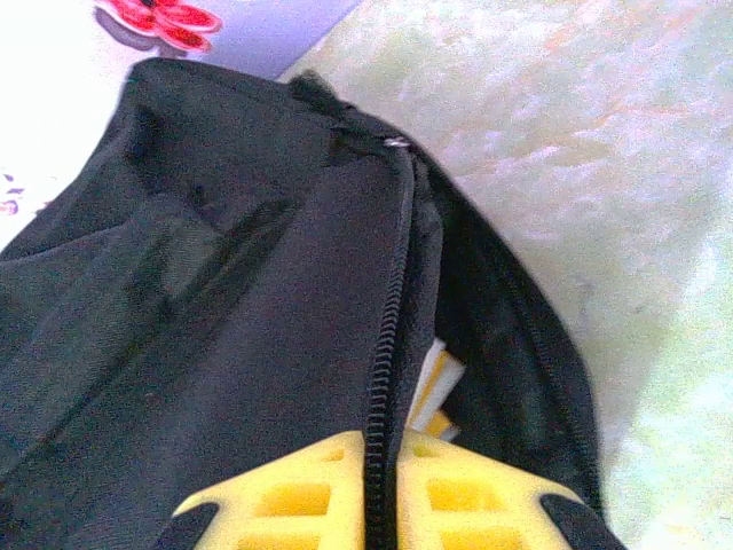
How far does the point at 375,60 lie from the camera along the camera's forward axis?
1.107 ft

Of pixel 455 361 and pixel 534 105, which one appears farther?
pixel 534 105

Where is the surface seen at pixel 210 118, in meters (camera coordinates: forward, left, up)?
(0.299, 0.108, 0.106)

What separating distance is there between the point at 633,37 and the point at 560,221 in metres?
0.100

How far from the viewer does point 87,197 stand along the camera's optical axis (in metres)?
0.313

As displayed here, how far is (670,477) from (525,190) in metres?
0.145

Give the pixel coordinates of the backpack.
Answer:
[229,332]

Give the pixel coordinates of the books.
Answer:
(436, 384)

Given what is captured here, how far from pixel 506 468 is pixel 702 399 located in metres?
0.150

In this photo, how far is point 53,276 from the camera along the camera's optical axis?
0.277 meters

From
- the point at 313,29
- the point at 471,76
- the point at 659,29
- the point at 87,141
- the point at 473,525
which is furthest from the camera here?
the point at 87,141

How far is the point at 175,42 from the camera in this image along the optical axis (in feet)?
1.295

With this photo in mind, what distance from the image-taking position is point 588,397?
0.616 feet

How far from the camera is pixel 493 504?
0.226ft

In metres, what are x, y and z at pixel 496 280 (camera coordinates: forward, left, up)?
(0.201, -0.057, -0.002)

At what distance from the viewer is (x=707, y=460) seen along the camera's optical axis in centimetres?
16.8

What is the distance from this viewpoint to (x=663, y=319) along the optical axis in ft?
0.615

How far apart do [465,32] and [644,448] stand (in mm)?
259
